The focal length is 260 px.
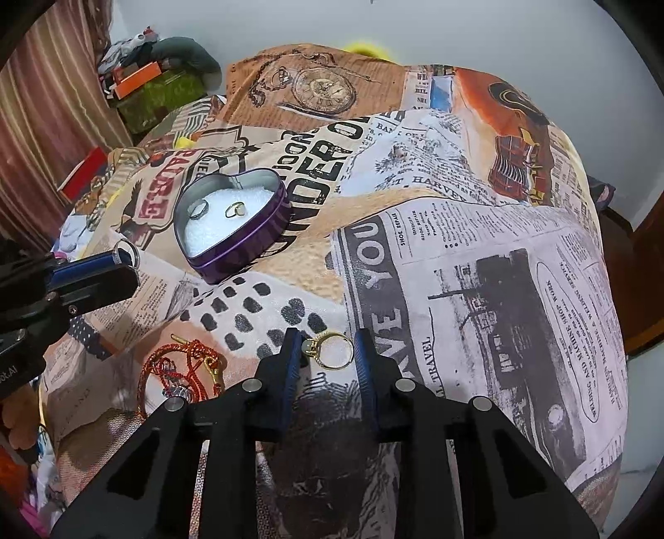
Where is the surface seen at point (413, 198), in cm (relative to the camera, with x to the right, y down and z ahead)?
(6.1, -5.2, 16.3)

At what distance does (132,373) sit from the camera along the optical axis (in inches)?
4.45

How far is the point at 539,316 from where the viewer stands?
0.412ft

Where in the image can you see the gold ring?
[330, 352]

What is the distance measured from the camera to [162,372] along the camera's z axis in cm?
11.2

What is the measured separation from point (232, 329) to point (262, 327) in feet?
0.052

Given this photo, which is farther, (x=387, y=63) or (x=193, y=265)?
(x=387, y=63)

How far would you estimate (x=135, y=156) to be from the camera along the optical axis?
2.179ft

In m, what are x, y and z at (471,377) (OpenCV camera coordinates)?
(0.077, 0.054, 0.110)

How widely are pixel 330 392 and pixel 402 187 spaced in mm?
151

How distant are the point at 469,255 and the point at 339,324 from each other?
95 millimetres

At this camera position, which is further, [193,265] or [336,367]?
[193,265]

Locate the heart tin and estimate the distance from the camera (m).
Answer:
[233,224], 0.187 m

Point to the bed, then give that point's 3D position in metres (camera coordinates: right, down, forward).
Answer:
(477,257), at (0.099, -0.011, 0.145)

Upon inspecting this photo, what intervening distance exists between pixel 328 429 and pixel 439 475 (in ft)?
0.198

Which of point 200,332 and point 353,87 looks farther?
point 353,87

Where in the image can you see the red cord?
(182, 368)

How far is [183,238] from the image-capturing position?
0.182 metres

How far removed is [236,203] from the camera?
0.658 ft

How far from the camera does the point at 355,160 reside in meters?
0.237

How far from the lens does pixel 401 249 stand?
0.143 m
